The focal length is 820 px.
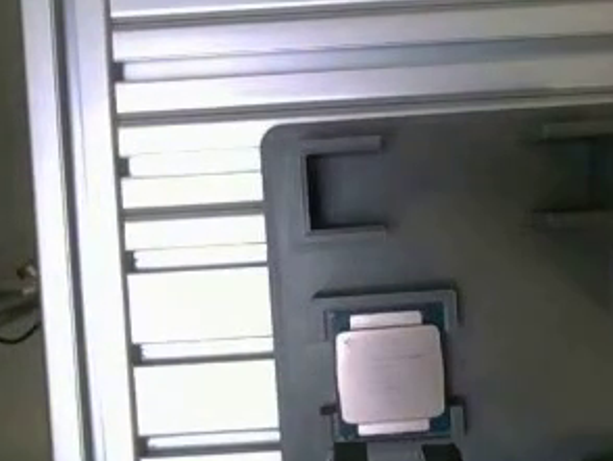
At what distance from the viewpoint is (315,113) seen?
33.7 centimetres

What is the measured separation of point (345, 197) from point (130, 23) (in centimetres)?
11.4

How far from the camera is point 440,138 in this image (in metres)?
0.33

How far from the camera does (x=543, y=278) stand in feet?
1.09

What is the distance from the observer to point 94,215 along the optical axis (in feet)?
1.12

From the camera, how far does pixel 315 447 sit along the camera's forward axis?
334mm

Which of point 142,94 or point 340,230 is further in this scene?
point 142,94

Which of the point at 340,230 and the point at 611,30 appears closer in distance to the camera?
the point at 340,230

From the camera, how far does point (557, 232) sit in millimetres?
331

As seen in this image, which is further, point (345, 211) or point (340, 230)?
point (345, 211)

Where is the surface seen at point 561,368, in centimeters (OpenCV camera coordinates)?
(10.5, 5.6, 33.4)

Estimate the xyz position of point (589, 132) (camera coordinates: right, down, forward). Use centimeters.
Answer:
(10.3, -3.6, 29.5)

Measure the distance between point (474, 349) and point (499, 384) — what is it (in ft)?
0.06

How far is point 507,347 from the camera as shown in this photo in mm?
333

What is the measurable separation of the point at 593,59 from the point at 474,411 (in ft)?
0.50

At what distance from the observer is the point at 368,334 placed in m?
0.32

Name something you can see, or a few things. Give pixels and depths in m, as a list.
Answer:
- cpu [390, 376]: 0.320 m

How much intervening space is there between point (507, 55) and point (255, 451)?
0.20 metres
